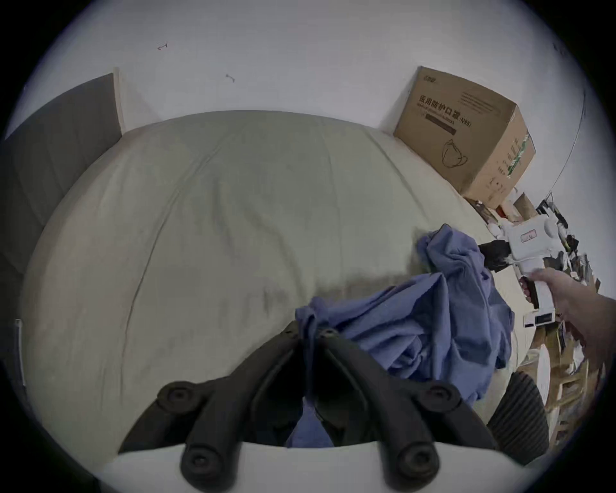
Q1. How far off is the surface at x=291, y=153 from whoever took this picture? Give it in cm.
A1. ~39.1cm

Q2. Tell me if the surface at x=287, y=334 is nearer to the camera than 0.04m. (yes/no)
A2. no

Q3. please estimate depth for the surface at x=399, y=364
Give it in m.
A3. ~0.151m

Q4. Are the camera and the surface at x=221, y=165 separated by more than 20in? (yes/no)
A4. no

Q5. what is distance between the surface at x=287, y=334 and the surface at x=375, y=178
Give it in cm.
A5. ~40.8cm

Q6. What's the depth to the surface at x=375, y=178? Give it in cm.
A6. ~39.6cm

